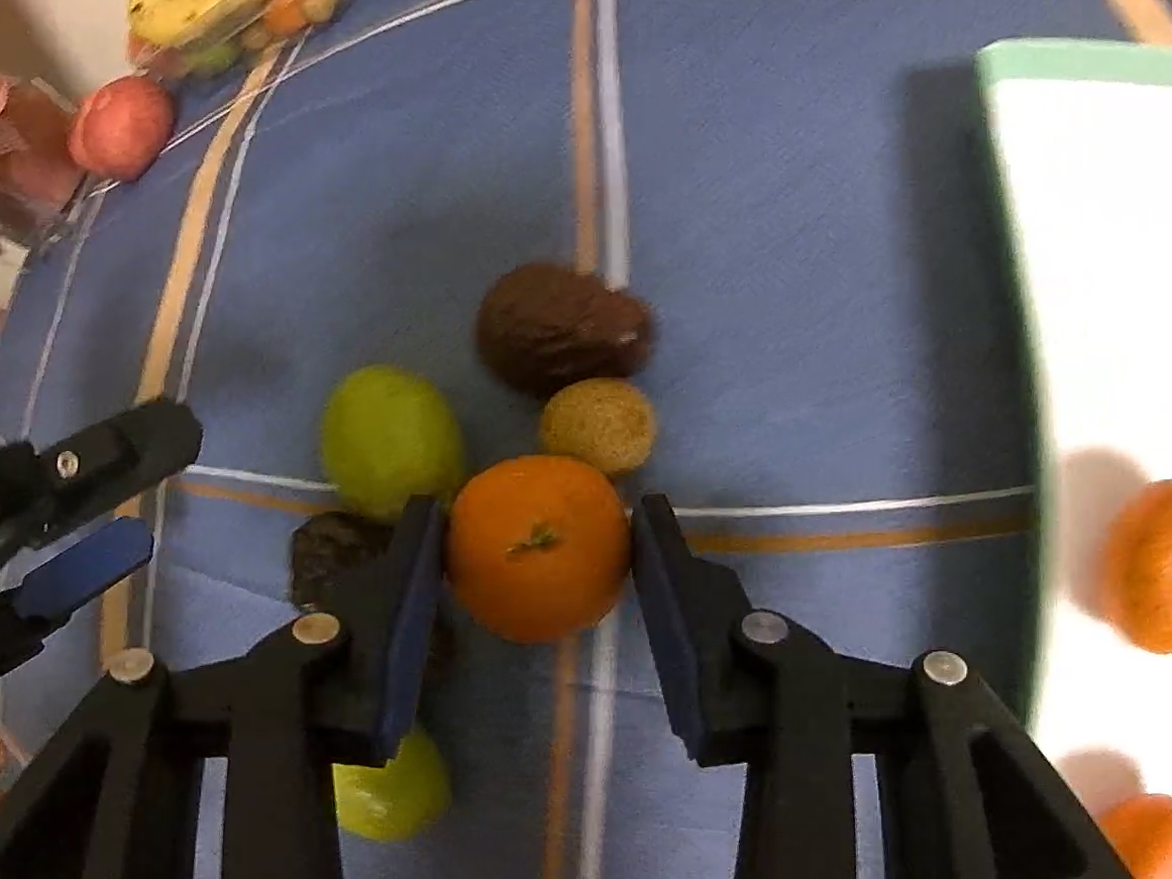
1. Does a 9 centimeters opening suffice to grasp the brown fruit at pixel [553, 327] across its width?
yes
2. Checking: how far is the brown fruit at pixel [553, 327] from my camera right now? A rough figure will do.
Approximately 15 centimeters.
